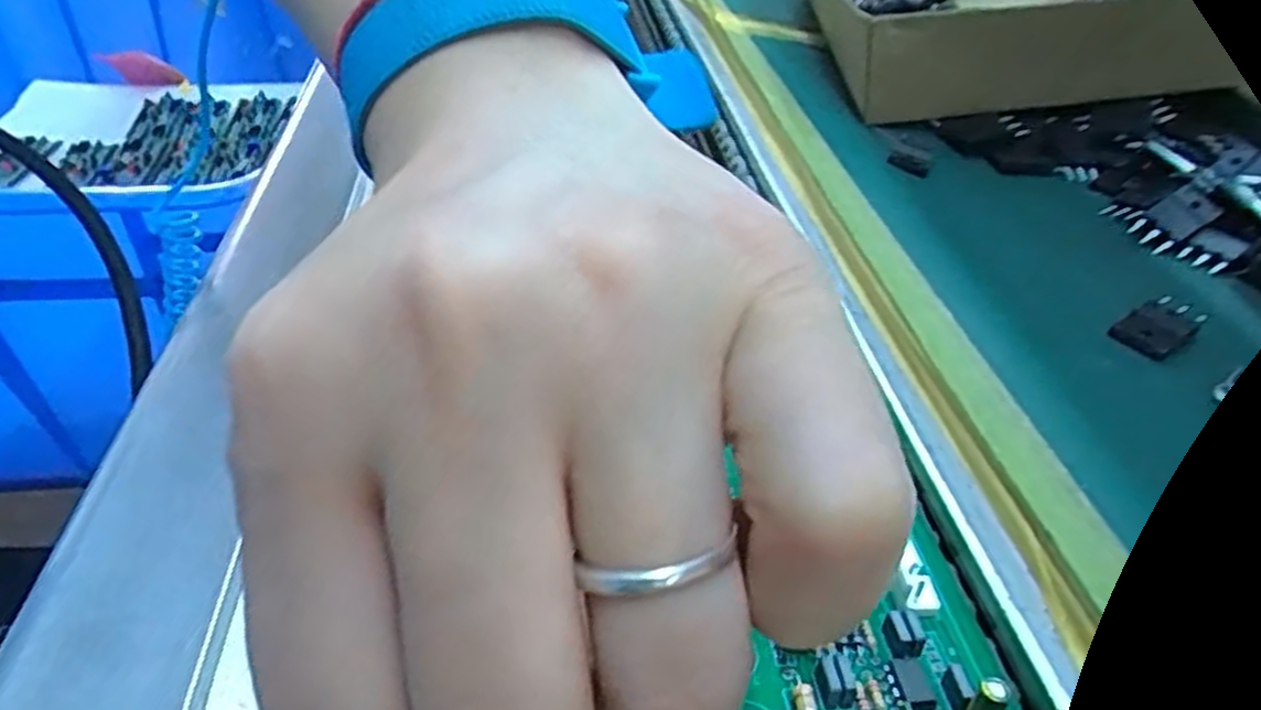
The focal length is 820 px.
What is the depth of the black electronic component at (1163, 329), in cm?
23.9
